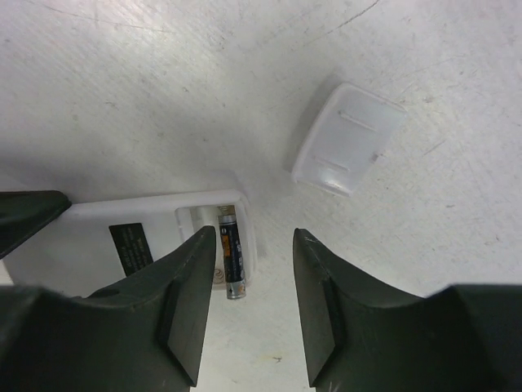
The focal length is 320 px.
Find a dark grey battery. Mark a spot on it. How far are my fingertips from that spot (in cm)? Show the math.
Where the fingertips would meet: pixel (253, 235), depth ≈ 14.9 cm
Dark grey battery: pixel (232, 256), depth ≈ 16.4 cm
Ahead = object depth − fingertip depth = 16.4 − 14.9 = 1.5 cm
Right of the fingertips ≈ -1.1 cm
Down from the fingertips ≈ 1.3 cm
Distance = √(ahead² + right² + down²) = √(1.5² + (-1.1)² + 1.3²) = 2.3 cm
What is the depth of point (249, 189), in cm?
16.3
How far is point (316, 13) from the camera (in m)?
0.12
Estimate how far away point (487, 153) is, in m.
0.15
